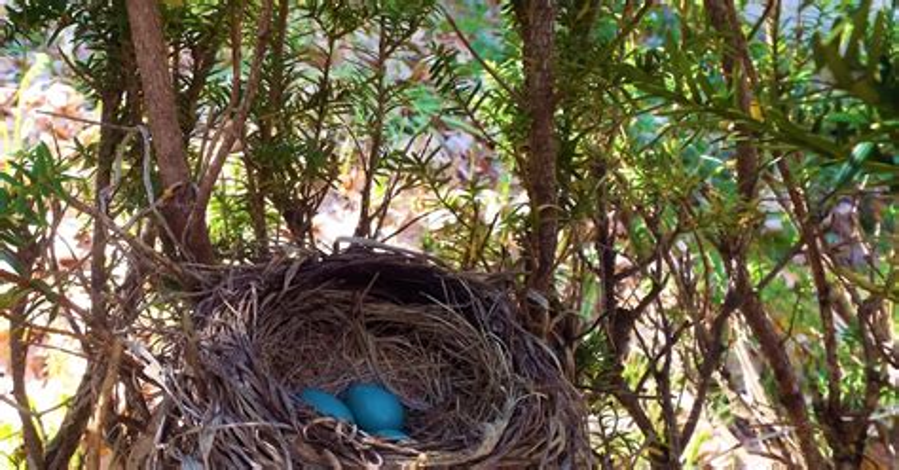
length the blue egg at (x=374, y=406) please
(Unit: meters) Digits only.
0.026
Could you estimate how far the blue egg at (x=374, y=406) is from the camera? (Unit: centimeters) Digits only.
75.7
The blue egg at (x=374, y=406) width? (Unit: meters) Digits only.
0.019
